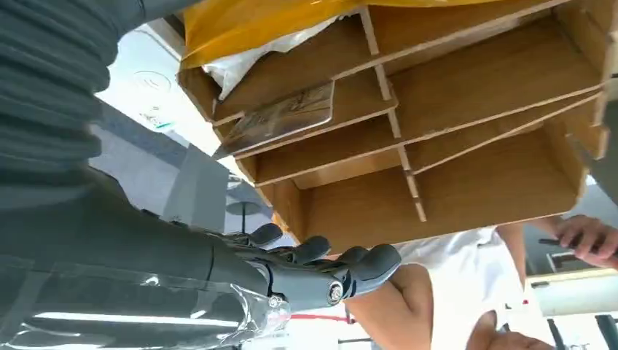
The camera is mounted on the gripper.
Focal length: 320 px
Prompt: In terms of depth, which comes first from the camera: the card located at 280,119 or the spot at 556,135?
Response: The card located at 280,119.

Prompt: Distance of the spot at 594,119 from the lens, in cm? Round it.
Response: 17 cm.

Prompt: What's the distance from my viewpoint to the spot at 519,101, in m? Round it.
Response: 0.16 m.

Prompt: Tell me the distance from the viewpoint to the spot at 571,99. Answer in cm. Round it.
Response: 16 cm.

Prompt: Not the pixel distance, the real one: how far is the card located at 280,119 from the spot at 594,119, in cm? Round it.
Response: 17 cm.

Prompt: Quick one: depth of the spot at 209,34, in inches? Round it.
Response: 7 in.

